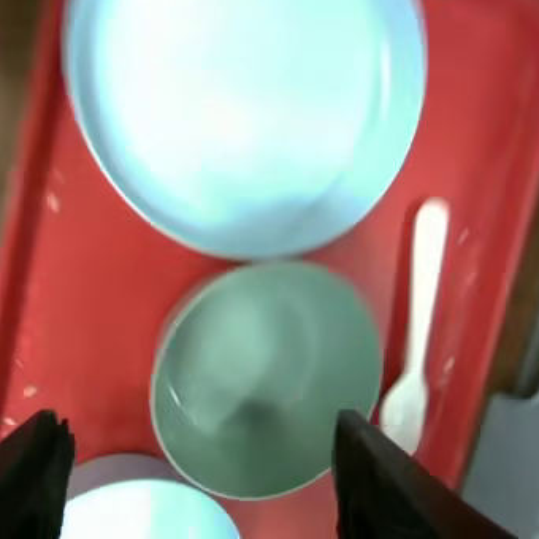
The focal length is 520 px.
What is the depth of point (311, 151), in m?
0.279
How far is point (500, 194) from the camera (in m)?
0.325
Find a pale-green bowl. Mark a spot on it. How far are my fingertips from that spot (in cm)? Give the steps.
Where the fingertips would meet: at (199, 437), depth ~ 9.5 cm
Pale-green bowl: at (265, 382), depth ~ 29.1 cm
Ahead = object depth - fingertip depth = 29.1 - 9.5 = 19.6 cm
Right of the fingertips ~ 3.5 cm
Down from the fingertips ~ 3.8 cm
Straight-line distance = sqrt(ahead**2 + right**2 + down**2) = sqrt(19.6**2 + 3.5**2 + 3.8**2) = 20.3 cm
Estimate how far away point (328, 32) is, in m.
0.271
